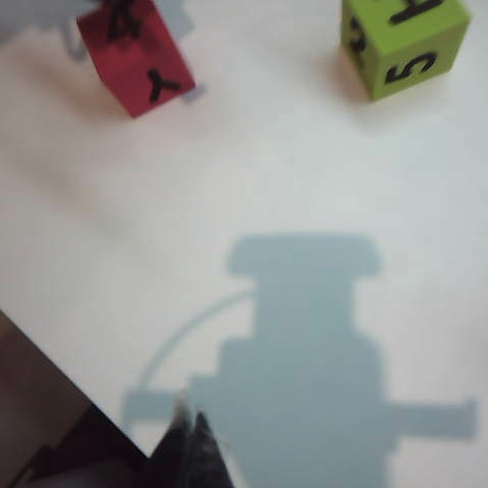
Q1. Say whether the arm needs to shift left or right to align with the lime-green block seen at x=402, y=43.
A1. right

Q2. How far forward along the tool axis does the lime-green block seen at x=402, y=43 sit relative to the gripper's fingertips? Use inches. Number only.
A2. 8.0

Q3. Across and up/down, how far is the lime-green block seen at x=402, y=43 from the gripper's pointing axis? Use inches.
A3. 3.6 right, 1.7 up

